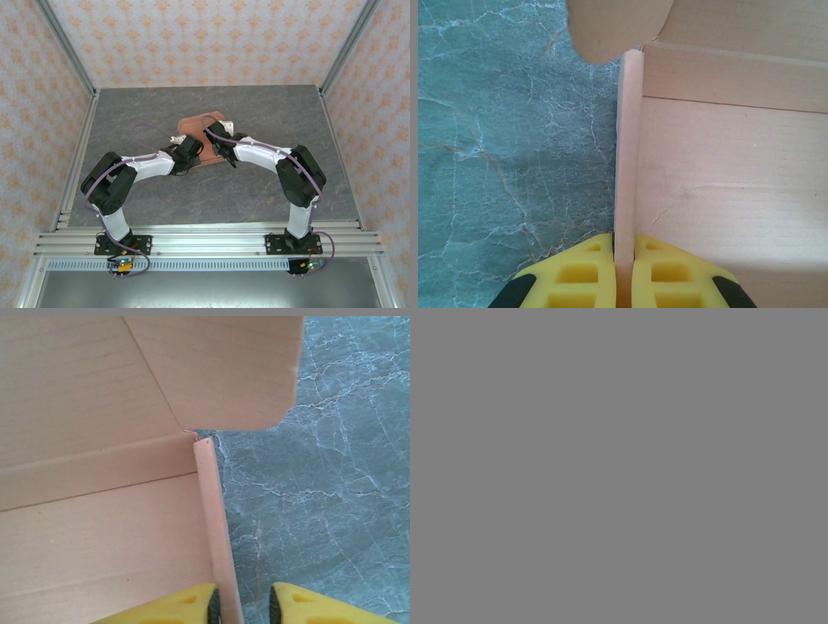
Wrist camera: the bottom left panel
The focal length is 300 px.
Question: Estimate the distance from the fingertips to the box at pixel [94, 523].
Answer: 9.6 centimeters.

